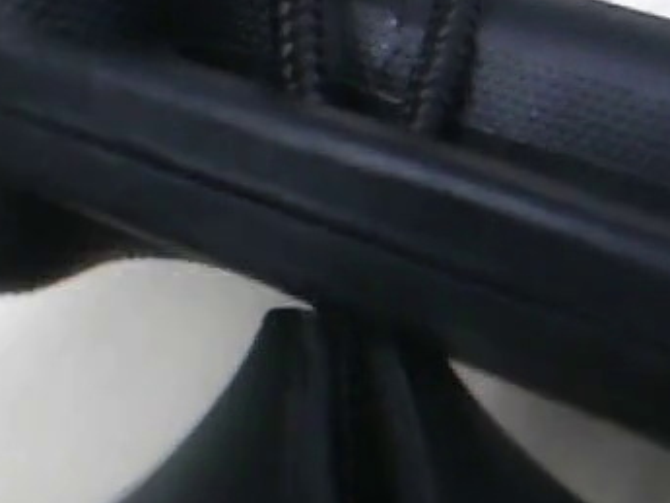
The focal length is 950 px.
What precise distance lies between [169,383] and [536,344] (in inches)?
9.00

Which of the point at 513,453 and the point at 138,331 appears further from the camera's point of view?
the point at 138,331

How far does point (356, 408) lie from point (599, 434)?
0.20 metres

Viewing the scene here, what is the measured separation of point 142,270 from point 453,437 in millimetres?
248

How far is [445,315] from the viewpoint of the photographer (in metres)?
0.10

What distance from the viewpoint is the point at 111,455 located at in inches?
12.13

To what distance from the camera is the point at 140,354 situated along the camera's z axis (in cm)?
31.4

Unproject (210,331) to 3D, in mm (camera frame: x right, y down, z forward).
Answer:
(-40, 25, 311)

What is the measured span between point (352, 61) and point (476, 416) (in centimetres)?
4.9

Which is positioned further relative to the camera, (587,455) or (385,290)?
(587,455)

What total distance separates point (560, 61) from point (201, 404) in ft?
0.71

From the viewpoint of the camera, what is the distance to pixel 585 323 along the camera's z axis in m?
0.09

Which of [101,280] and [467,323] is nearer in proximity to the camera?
[467,323]

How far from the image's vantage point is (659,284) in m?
0.09

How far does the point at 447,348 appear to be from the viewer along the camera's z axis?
3.95 inches

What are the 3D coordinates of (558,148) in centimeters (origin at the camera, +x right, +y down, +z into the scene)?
(2.6, -1.2, 11.2)

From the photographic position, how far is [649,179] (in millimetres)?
109

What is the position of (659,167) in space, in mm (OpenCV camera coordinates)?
(37, -10, 109)

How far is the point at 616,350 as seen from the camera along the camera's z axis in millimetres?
93

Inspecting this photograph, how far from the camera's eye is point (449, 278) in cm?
9.5
